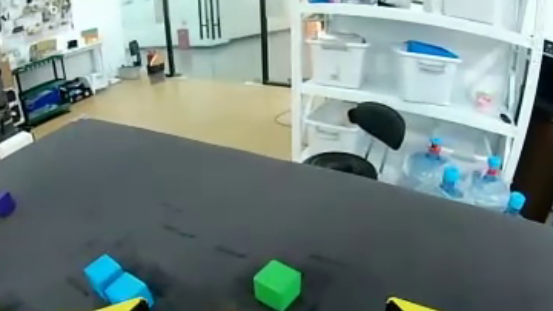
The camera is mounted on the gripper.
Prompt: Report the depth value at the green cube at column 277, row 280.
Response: Close to 269 mm.

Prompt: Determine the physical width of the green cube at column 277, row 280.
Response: I'd put it at 39 mm.

